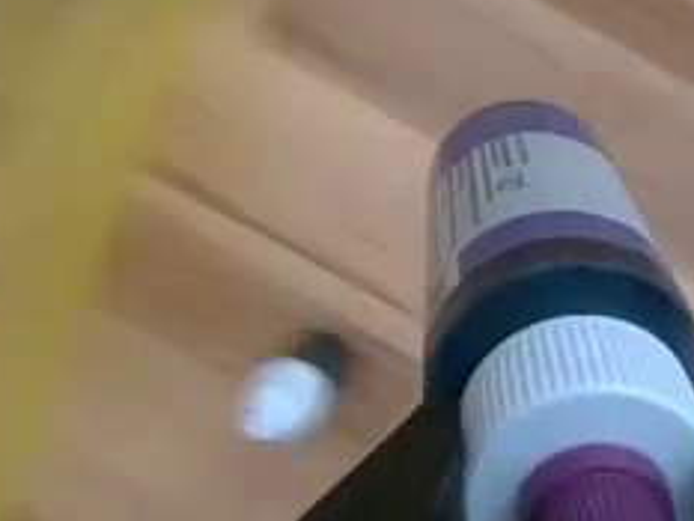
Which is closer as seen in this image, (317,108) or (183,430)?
(317,108)

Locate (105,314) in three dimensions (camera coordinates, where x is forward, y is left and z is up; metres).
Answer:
(0.291, 0.068, -0.016)

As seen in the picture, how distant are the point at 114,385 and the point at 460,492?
0.735 feet

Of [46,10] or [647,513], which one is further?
[46,10]

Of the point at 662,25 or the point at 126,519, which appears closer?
the point at 662,25

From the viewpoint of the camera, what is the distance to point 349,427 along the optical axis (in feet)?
0.911

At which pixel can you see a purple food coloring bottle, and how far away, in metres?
(543, 275), 0.112 metres

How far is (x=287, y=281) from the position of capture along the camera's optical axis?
0.890 feet

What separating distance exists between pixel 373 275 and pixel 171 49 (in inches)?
3.13

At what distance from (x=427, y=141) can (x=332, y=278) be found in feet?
0.153

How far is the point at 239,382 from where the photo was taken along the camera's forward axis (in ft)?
0.931

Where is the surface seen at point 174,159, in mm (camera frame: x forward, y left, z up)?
(272, 45, 27)

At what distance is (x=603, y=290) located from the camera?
109mm

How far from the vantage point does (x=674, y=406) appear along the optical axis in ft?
0.299

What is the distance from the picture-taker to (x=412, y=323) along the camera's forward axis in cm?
26.4

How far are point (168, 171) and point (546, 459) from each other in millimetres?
196

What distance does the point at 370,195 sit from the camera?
258 millimetres

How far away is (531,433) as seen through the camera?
0.094 m
